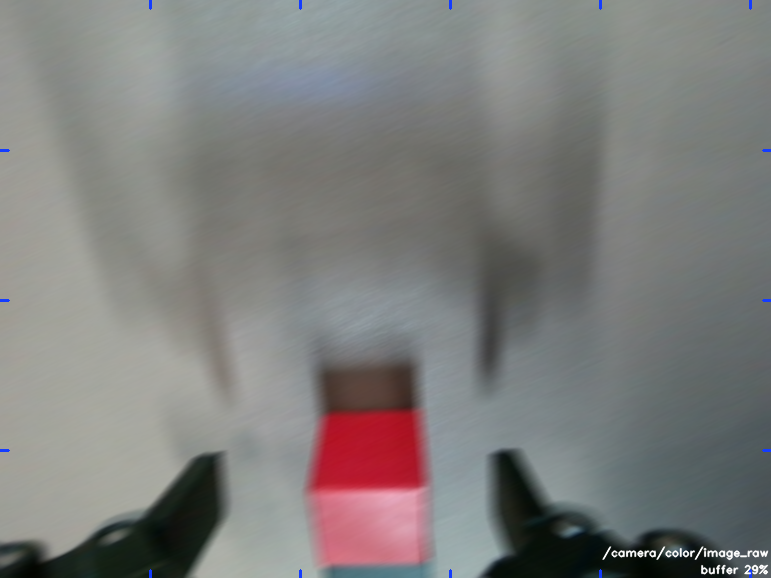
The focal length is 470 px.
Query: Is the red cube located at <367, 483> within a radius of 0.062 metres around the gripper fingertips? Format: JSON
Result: {"estimate": true}
